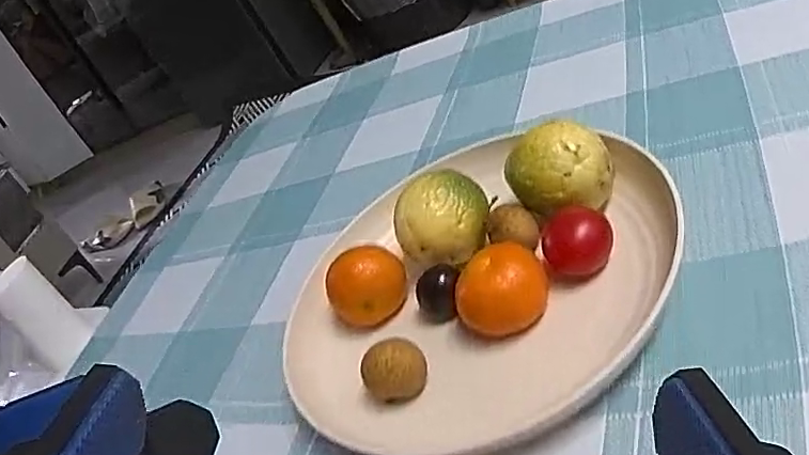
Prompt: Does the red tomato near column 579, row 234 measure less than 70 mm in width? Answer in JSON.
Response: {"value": true}

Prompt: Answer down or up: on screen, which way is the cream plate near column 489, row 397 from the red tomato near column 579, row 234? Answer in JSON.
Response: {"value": "down"}

